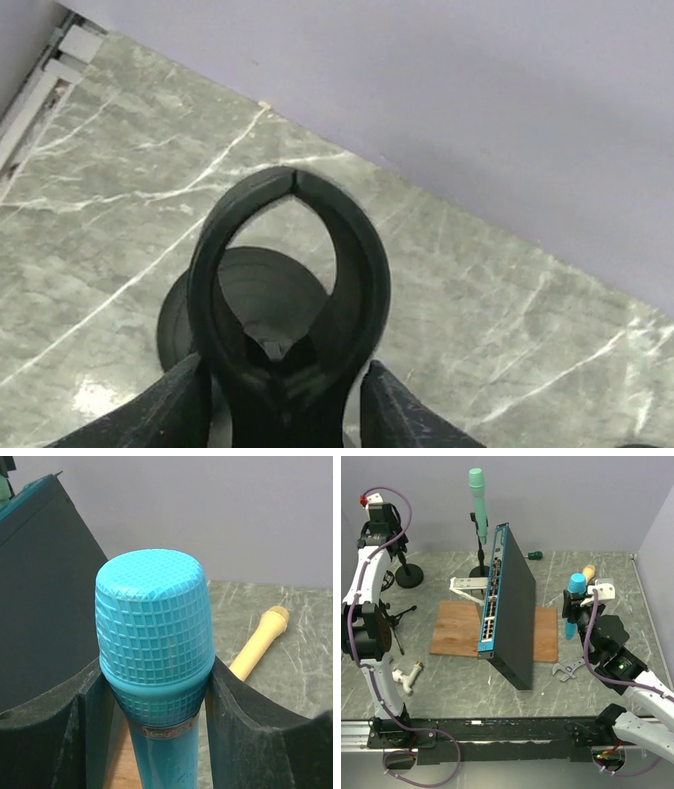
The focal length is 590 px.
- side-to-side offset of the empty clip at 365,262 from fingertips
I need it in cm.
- 1.8 cm right
